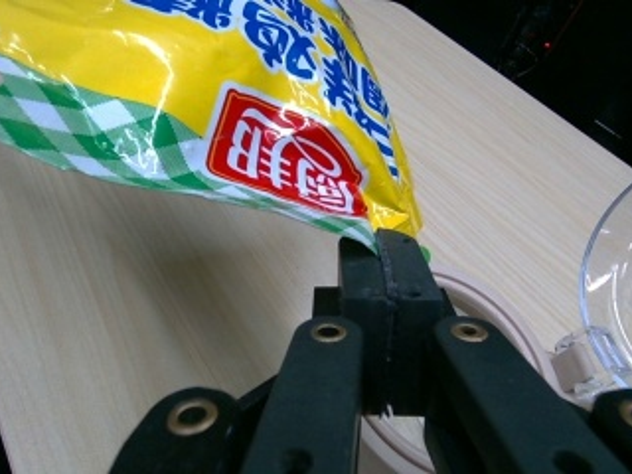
Prompt: What's the camera's distance to the spot at <245, 354>?
a: 105 millimeters
b: 216 millimeters
Response: b: 216 millimeters

Prompt: Which would the camera see as farther away: the spot at <133, 407> or the spot at <253, 162>?
a: the spot at <133, 407>
b: the spot at <253, 162>
Response: a: the spot at <133, 407>

Prompt: How far away from the viewer does the spot at <555, 358> sit?
a: 140 millimeters
b: 95 millimeters
Response: a: 140 millimeters

Prompt: What's the distance to the spot at <445, 439> from the camera position?
a: 41 millimeters
b: 73 millimeters
Response: b: 73 millimeters

Prompt: Seen from the camera, which is farther off, the spot at <222, 105> or the spot at <631, 68>?
a: the spot at <631, 68>
b: the spot at <222, 105>
Response: a: the spot at <631, 68>

